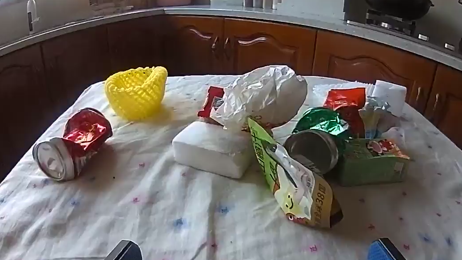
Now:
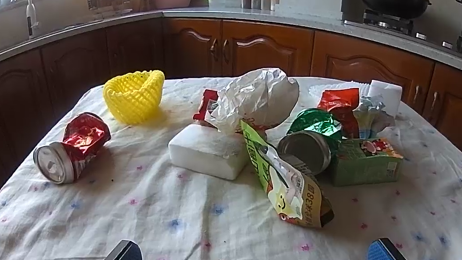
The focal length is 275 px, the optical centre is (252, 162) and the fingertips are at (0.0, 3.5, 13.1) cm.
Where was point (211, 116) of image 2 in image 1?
[217, 113]
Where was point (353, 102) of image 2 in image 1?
[360, 102]
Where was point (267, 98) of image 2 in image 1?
[275, 95]
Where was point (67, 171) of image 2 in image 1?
[67, 168]
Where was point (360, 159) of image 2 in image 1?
[366, 159]
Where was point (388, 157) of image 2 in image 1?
[394, 157]
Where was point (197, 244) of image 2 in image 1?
[203, 244]
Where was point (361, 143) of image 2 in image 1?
[367, 143]
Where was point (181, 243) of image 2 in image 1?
[185, 243]
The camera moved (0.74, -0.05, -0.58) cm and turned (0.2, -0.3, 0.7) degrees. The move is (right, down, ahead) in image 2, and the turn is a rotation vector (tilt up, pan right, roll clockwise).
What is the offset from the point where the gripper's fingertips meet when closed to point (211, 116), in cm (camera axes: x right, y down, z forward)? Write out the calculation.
Same point in image 1: (217, 113)
Lens distortion: small
With the camera's turn undone = (217, 113) rotated by (-0.2, 0.3, -0.7) degrees = (218, 114)
Shift in x = 218 - 211 = 7 px, too small to triangulate
Depth: about 26.5 cm
Right of the camera = (x - centre x) * depth / focal length = (211 - 252) * 26.5 / 275 = -4.0 cm
Down from the camera = (y - centre y) * depth / focal length = (116 - 162) * 26.5 / 275 = -4.4 cm
From the fingertips = (right, down, depth) - fingertips = (-4.0, -4.4, 26.5) - (0.0, 3.5, 13.1) = (-4.0, -7.9, 13.4) cm
Is that point where the fingertips would close? no
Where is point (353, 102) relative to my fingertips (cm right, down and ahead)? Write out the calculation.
Same point in image 1: (360, 102)
Lens distortion: small
With the camera's turn undone = (360, 102) rotated by (-0.2, 0.3, -0.7) degrees = (361, 102)
Shift in x = 361 - 353 = 8 px, too small to triangulate
Depth: about 31.0 cm
Right of the camera: about 12.2 cm
Down from the camera: about -7.2 cm
From the fingertips = (right, down, depth) - fingertips = (12.2, -7.2, 31.0) - (0.0, 3.5, 13.1) = (12.2, -10.7, 17.9) cm
Is that point where the fingertips would close? no
